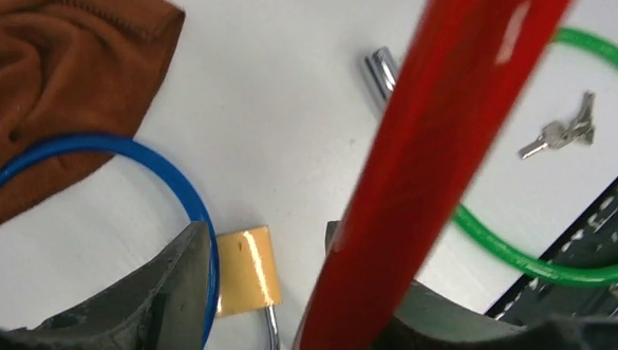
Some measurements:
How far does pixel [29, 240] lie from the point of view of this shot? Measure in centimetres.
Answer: about 27.6 cm
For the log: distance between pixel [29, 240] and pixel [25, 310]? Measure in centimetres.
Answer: about 4.4 cm
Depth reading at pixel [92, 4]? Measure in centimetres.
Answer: about 28.9 cm
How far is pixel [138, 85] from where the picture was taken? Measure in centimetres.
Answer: about 28.8 cm
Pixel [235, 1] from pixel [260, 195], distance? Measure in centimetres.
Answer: about 13.6 cm
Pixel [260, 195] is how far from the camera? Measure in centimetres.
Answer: about 30.5 cm
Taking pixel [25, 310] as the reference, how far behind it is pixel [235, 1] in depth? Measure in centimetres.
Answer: about 4.2 cm
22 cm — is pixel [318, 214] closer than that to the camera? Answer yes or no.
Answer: no
